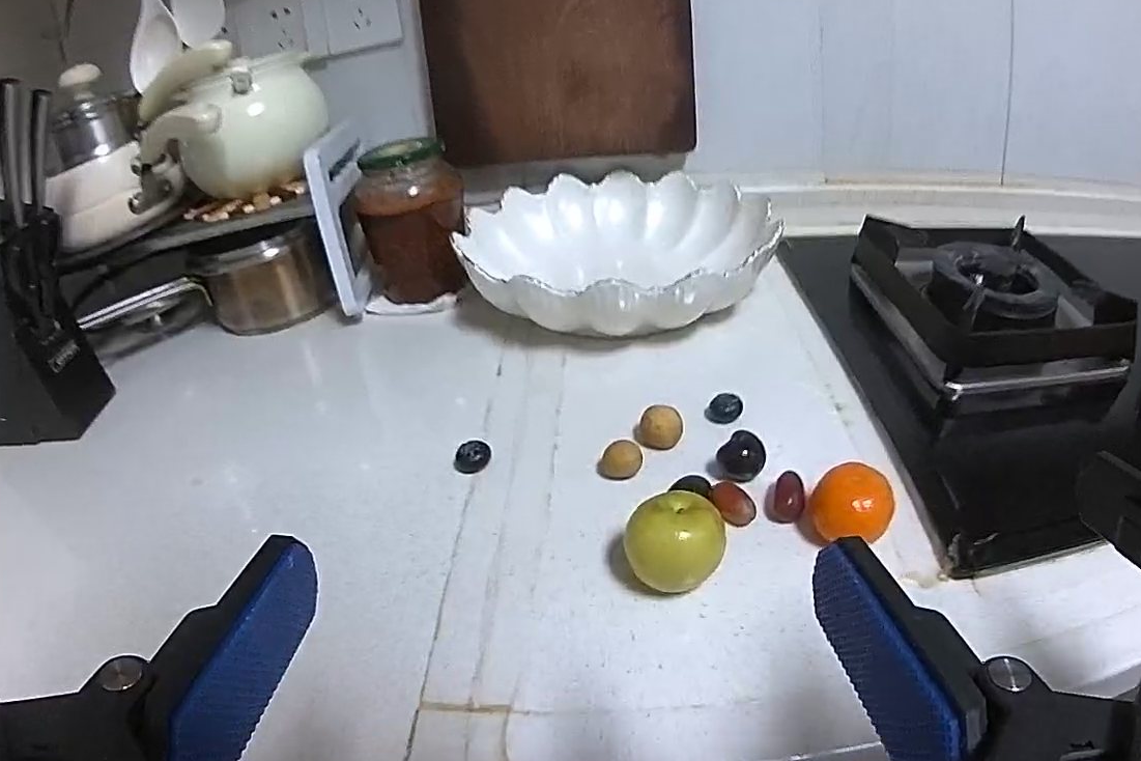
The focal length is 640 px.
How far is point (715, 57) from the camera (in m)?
0.592
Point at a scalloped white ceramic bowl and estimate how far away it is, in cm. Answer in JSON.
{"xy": [625, 254], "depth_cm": 62.2}
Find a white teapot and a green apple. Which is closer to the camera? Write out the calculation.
White teapot: at (246, 123), depth ≈ 49.4 cm
Green apple: at (677, 535), depth ≈ 27.1 cm
Depths: 27.1 < 49.4
Answer: green apple
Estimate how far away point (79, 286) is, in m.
0.615
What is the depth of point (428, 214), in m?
0.541
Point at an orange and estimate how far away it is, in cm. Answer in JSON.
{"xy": [850, 502], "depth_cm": 28.5}
